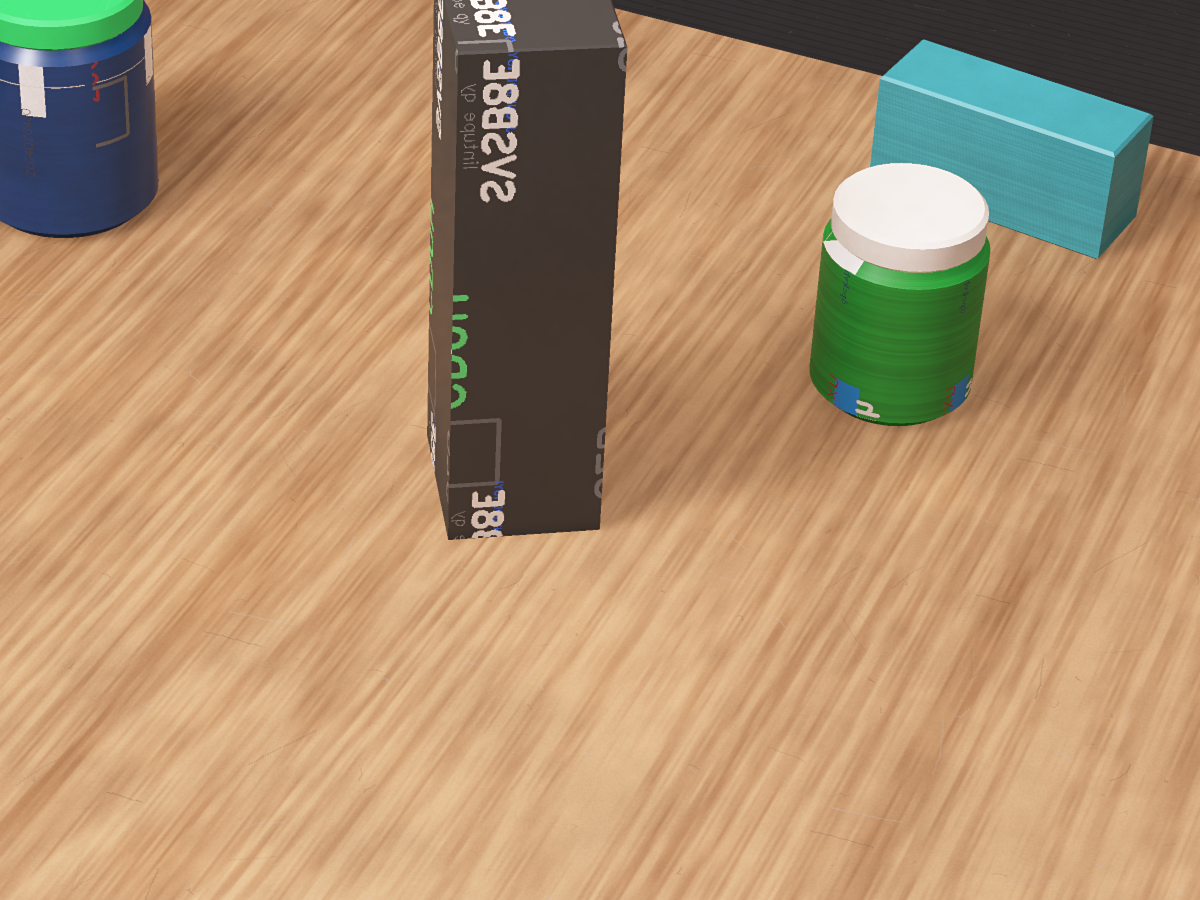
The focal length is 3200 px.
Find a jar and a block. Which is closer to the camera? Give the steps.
Jar: at (900, 294), depth ≈ 131.1 cm
Block: at (1017, 144), depth ≈ 145.8 cm
Compare the depths: 131.1 < 145.8
Answer: jar
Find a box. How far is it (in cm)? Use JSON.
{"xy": [522, 260], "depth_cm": 120.7}
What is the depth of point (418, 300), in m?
1.42
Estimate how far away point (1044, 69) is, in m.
2.90
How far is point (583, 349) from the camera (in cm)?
123.6
